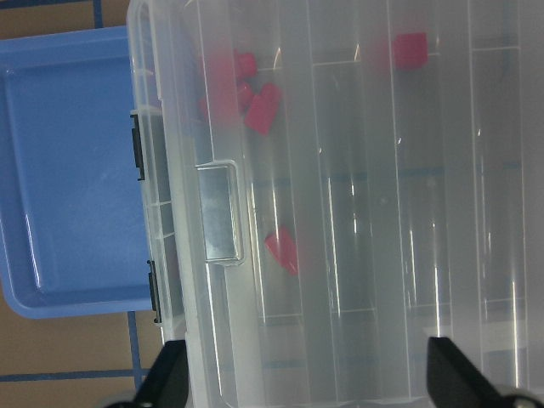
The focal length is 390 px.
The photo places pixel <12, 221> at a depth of 47.8 centimeters.
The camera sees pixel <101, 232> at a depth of 48.7 centimeters.
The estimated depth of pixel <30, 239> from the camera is 49.0 centimeters.
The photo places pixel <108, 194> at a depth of 48.2 centimeters.
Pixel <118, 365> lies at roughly 50.4 centimeters from the camera.
